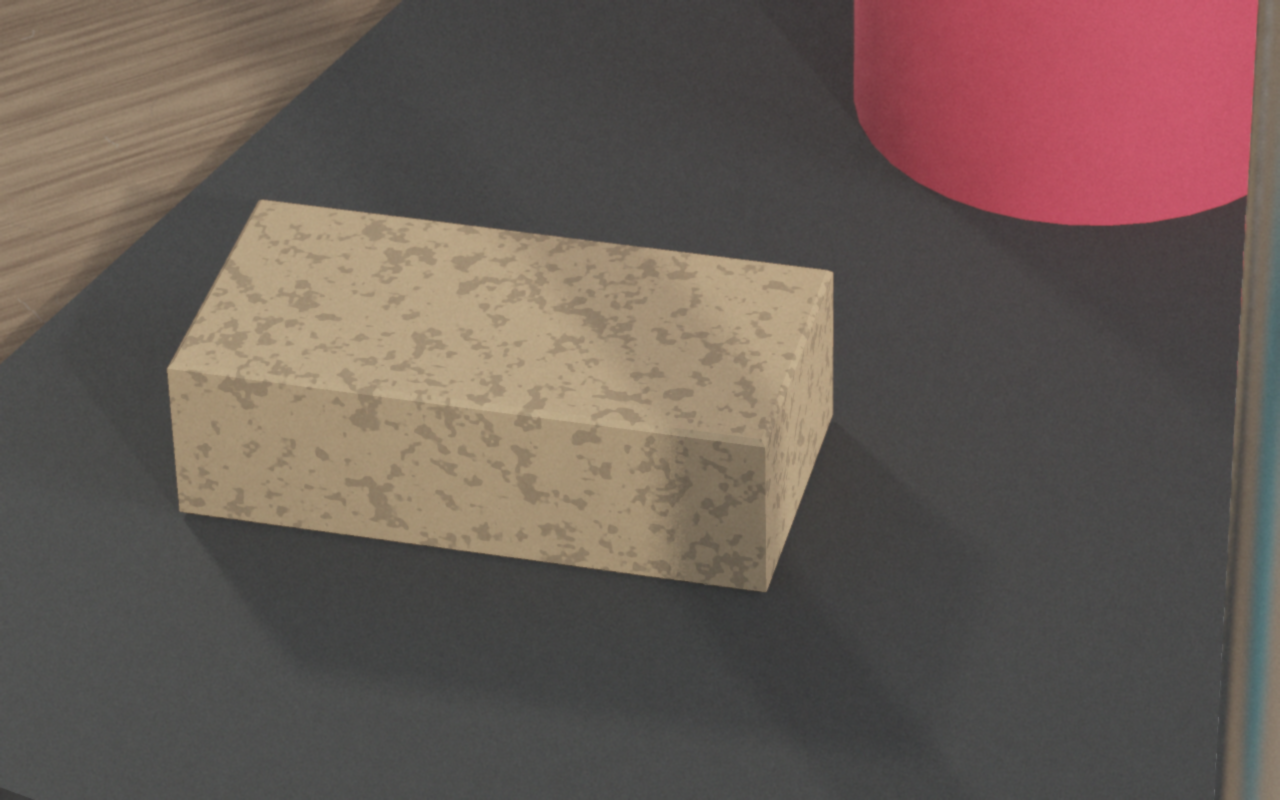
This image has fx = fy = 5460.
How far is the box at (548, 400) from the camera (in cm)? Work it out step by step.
Real size ≈ 10.1 cm
Endpoints: (176, 354), (824, 435)
Apparent size = √((824 - 176)² + (435 - 354)²) = 653 px
Distance from the camera = focal length · real size / apparent size = 5460 · 10.1 / 653 = 84.5 cm
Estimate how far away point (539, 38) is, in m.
0.94
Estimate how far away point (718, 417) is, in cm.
80.4
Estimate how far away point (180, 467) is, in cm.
82.9
